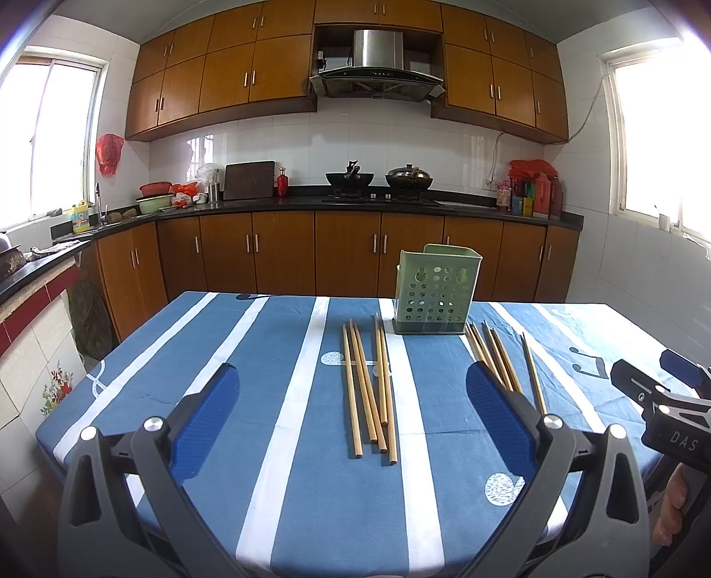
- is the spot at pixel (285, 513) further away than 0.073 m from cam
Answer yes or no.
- Yes
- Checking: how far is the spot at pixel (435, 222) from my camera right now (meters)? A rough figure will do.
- Approx. 1.5 m
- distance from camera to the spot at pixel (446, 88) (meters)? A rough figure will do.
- Approx. 1.4 m
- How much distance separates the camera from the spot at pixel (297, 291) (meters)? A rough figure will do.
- Approx. 1.7 m
